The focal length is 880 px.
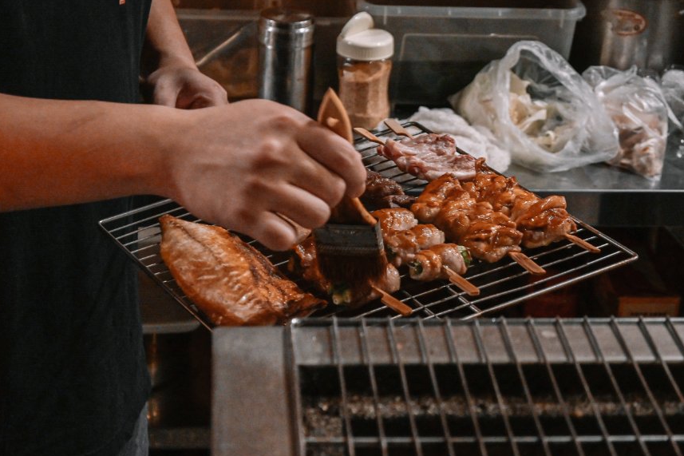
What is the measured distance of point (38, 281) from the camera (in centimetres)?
178

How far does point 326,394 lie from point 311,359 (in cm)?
4

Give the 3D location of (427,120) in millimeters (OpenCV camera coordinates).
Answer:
(291, -367, 3002)

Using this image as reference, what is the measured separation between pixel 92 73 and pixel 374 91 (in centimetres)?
135

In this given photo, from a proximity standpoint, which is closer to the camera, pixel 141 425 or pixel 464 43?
pixel 141 425

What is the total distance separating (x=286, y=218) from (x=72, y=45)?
2.10 ft

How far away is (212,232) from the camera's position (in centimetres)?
193

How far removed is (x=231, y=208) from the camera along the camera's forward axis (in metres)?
1.27

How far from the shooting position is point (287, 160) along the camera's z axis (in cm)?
126

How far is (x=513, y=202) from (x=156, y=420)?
151 centimetres

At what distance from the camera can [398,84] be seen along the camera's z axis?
10.6ft

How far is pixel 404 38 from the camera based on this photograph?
3.13 m

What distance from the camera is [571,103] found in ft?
9.92

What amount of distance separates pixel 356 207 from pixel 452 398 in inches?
22.3

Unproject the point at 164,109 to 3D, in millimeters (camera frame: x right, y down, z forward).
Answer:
(-261, -175, 1298)

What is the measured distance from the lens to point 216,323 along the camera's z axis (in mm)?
1699

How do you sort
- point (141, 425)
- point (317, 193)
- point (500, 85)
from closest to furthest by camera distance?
1. point (317, 193)
2. point (141, 425)
3. point (500, 85)

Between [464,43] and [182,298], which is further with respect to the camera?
[464,43]

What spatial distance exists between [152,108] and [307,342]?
0.48 meters

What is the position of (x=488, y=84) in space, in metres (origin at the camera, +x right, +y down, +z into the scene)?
(0.51, -0.50, 3.08)

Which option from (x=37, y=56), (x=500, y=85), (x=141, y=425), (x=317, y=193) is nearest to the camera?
(x=317, y=193)

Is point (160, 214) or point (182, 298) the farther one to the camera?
point (160, 214)

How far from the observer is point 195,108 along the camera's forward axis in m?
1.92
